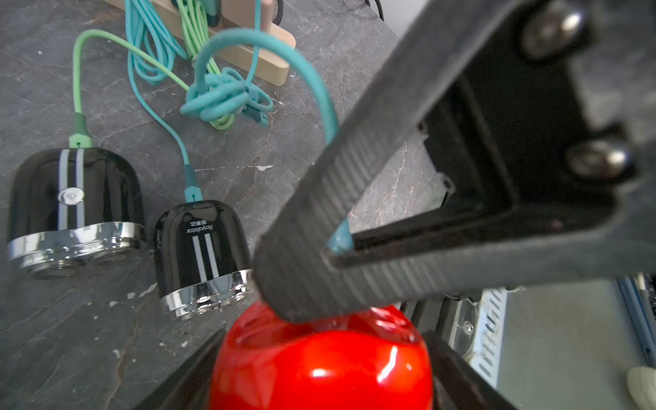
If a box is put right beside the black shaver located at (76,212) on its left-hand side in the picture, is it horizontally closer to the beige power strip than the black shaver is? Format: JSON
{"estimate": "no"}
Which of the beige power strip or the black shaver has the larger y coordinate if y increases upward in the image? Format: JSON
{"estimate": "the beige power strip"}
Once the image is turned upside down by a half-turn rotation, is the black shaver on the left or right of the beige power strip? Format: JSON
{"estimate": "right"}
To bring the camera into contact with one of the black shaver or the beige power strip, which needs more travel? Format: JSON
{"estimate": "the beige power strip"}
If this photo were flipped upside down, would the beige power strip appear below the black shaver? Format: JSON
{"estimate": "yes"}
